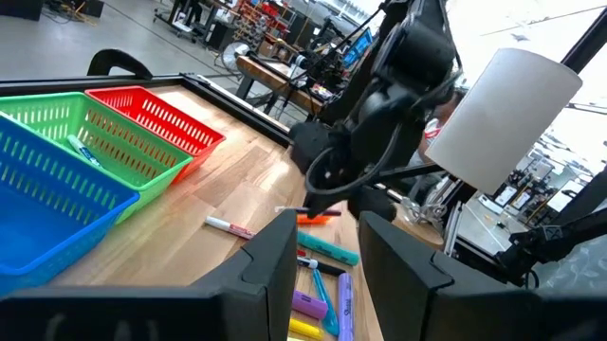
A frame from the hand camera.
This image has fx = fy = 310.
Please identify which of the green basket located at column 142, row 161 and the blue marker located at column 329, row 321 is closest to the gripper fingertips.
=> blue marker
Which is nearer to the fingertips of the gripper, the teal marker located at column 308, row 241 or the blue basket located at column 64, row 202?
=> blue basket
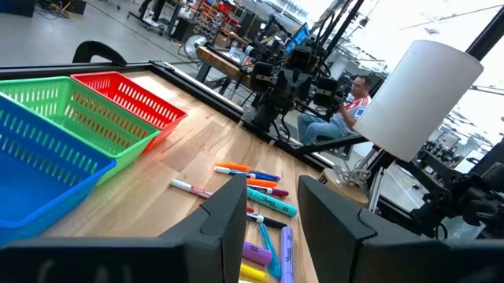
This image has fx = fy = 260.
Please identify which of the blue basket located at column 53, row 167 and the red basket located at column 109, row 82 is closest to the gripper fingertips.
=> blue basket
Which is nearer to the fingertips of the gripper, the blue marker located at column 273, row 266 or the green basket located at column 81, row 111?
=> blue marker
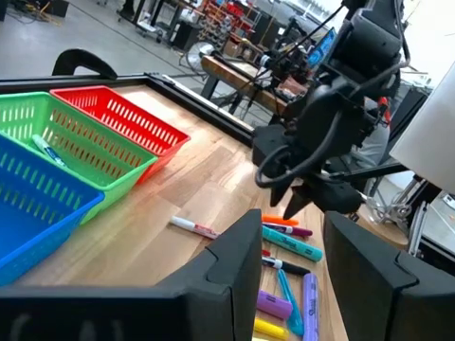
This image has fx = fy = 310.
Please identify which of the blue marker located at column 294, row 321 and the teal marker located at column 275, row 237 is closest to the gripper fingertips.
=> blue marker
Which is nearer to the fingertips of the gripper, the blue basket located at column 28, row 202 or the green basket located at column 104, row 159?
=> blue basket
